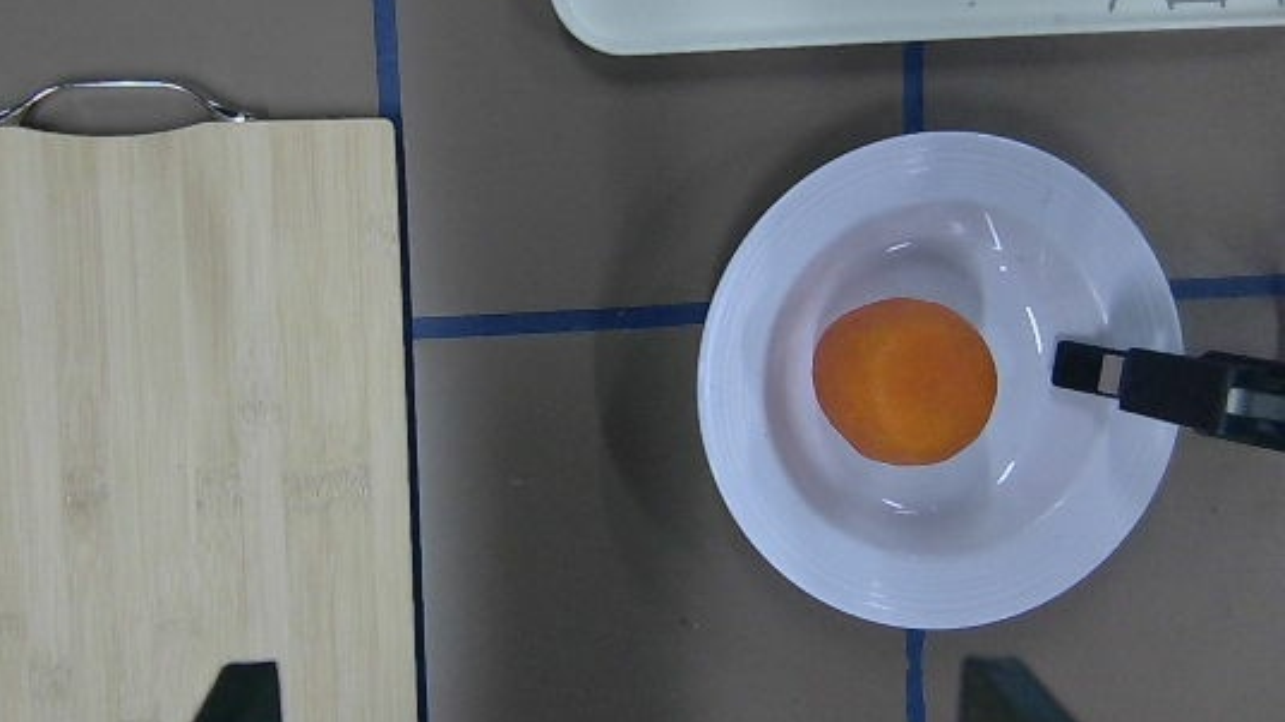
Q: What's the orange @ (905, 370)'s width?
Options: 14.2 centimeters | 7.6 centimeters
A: 7.6 centimeters
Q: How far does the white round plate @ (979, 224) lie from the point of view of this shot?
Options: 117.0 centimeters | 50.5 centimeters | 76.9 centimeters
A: 50.5 centimeters
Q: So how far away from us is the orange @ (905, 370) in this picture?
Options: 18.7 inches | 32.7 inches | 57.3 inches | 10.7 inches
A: 18.7 inches
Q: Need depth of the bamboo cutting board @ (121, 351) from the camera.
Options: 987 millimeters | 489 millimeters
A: 489 millimeters
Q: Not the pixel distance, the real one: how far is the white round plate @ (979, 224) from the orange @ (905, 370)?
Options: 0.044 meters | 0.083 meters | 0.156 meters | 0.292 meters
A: 0.083 meters
